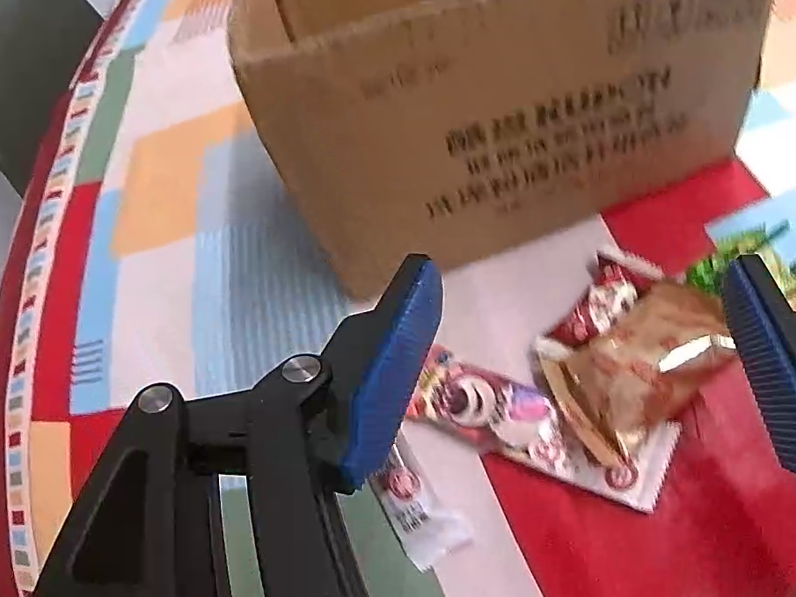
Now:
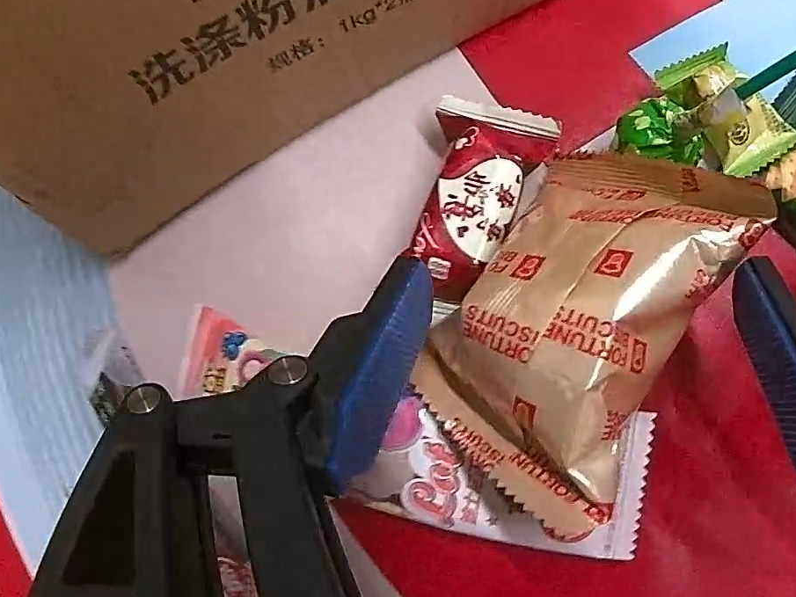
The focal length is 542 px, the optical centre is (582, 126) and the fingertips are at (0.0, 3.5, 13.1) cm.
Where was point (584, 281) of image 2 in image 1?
[651, 347]
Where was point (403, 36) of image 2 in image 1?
[570, 204]
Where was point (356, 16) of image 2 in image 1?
[548, 191]
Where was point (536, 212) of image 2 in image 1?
[636, 307]
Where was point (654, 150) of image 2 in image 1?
[704, 284]
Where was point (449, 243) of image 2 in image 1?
[589, 320]
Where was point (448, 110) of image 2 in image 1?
[604, 253]
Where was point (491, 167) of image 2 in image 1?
[620, 286]
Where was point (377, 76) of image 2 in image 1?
[552, 224]
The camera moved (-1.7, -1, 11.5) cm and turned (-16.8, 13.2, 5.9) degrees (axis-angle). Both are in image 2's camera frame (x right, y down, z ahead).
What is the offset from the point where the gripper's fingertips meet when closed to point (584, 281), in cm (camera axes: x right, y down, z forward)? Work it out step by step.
In image 1: (651, 347)
Lens distortion: too large to triangulate
Estimated depth ≈ 10.0 cm
Right of the camera = (x − centre x) × depth ÷ focal length = (584 − 582) × 10.0 ÷ 542 = 0.0 cm
Down from the camera = (y − centre y) × depth ÷ focal length = (281 − 126) × 10.0 ÷ 542 = 2.9 cm
Offset = (right, down, depth) − fingertips = (0.0, 2.9, 10.0) − (0.0, 3.5, 13.1) = (0.0, -0.6, -3.1) cm
Would closing now pinch that exact spot? maybe
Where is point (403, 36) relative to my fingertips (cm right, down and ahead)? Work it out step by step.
In image 1: (570, 204)
Lens distortion: too large to triangulate
Estimated depth ≈ 14.9 cm
Right of the camera ≈ -5.2 cm
Down from the camera ≈ -2.6 cm
Offset = (right, down, depth) − fingertips = (-5.2, -2.6, 14.9) − (0.0, 3.5, 13.1) = (-5.2, -6.1, 1.8) cm
Would closing now pinch that exact spot? no
